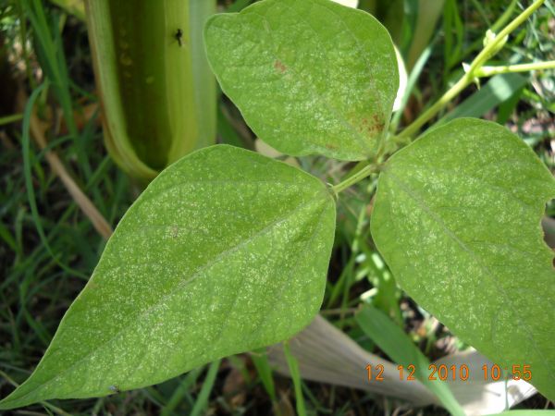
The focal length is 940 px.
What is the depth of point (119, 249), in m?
0.238
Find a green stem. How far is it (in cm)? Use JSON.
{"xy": [436, 107], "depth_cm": 28.0}
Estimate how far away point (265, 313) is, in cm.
24.5
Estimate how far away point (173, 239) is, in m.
0.242
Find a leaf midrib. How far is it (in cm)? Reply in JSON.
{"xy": [180, 286], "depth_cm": 24.3}
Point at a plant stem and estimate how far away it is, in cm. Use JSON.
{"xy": [355, 177], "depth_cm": 25.5}
